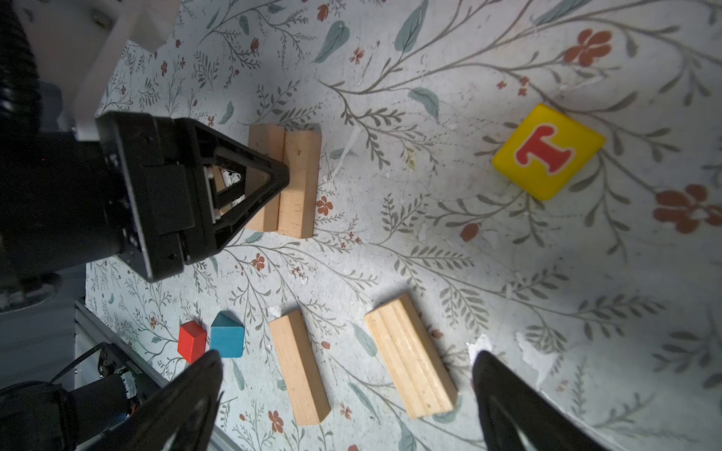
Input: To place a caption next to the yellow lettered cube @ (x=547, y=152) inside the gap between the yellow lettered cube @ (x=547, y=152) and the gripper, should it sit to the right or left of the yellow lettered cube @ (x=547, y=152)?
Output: Left.
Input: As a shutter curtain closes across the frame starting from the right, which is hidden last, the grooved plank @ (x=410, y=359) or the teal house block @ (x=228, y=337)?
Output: The teal house block.
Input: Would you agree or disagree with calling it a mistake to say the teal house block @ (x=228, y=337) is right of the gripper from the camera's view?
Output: Agree.
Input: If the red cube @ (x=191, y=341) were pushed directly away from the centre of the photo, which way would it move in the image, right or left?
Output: Left.
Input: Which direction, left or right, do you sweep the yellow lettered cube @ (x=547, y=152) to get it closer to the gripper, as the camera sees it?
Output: Left.
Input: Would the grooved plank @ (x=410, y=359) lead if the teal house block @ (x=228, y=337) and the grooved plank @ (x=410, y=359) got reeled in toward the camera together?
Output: Yes.
